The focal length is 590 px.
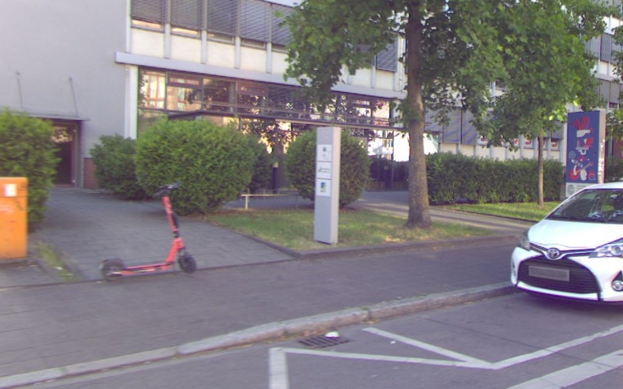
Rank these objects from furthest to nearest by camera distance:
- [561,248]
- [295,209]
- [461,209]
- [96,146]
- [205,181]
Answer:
[96,146], [461,209], [295,209], [205,181], [561,248]

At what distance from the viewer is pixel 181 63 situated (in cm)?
2363

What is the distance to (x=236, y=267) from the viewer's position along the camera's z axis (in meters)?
8.99

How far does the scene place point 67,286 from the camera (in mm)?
7938

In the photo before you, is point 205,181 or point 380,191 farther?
point 380,191

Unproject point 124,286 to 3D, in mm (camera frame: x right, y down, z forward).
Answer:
(-2312, 1112, 7868)

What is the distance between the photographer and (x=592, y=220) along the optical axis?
23.3 feet

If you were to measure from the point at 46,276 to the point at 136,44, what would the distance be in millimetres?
16254

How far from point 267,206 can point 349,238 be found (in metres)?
6.54

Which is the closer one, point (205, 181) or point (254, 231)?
point (254, 231)

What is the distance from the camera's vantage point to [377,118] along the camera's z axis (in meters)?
25.8

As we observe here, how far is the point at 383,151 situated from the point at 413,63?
1813 centimetres

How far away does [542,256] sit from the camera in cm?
689

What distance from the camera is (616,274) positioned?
20.4ft

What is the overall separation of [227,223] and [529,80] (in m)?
6.68

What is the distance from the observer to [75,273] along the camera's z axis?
845 centimetres

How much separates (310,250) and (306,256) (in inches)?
23.2

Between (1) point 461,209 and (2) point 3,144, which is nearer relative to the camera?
(2) point 3,144

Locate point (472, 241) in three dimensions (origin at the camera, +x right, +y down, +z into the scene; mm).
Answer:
(3192, 900, 11418)

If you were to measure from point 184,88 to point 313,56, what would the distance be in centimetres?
1518

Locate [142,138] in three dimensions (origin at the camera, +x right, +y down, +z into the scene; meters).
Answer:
(-3.69, -1.20, 13.78)

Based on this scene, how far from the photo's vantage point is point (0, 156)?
10526 millimetres

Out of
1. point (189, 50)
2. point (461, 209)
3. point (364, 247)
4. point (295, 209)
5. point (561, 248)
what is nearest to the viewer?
point (561, 248)
